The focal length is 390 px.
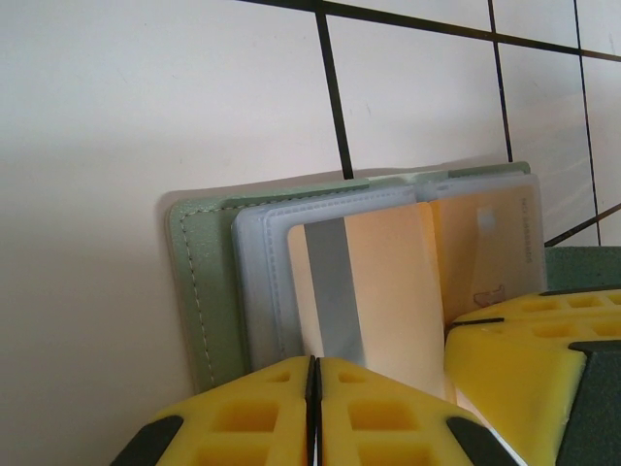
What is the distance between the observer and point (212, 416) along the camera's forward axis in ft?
0.22

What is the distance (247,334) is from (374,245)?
41 millimetres

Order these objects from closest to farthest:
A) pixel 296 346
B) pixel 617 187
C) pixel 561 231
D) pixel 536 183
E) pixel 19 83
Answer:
pixel 19 83 → pixel 296 346 → pixel 536 183 → pixel 561 231 → pixel 617 187

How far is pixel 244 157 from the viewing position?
0.310ft

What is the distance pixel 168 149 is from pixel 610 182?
28.5 centimetres

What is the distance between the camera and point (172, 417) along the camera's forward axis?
6.4 cm

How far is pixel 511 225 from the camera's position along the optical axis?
0.14 meters

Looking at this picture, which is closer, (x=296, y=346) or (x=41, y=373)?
(x=41, y=373)

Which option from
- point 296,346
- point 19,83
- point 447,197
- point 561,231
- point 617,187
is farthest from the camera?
point 617,187

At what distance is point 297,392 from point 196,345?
2.7cm

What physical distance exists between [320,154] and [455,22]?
3.58 inches

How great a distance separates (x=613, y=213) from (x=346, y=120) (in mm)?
237

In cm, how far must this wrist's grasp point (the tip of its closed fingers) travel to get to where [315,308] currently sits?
1.6

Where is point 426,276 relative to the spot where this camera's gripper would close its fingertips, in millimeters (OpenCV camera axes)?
(35, -22, 24)

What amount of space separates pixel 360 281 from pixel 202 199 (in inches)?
1.81

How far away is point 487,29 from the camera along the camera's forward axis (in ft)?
0.54

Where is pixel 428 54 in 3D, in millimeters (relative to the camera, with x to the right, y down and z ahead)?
(44, -66, 139)

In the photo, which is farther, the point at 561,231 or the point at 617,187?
the point at 617,187

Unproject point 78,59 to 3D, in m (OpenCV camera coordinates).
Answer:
(-0.045, -0.034, 0.074)

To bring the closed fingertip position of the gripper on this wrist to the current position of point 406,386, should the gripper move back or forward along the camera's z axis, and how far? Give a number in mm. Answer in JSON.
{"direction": "back", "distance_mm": 19}

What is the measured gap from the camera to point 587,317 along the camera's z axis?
0.10 metres

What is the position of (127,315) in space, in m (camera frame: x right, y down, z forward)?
(-0.037, 0.016, 0.078)

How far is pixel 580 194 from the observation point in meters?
0.22

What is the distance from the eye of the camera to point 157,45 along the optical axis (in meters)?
0.08

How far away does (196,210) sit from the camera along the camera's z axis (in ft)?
0.28

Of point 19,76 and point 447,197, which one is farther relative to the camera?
point 447,197

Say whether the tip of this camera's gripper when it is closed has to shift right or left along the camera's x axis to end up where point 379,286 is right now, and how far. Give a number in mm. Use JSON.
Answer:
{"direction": "right", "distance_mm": 18}
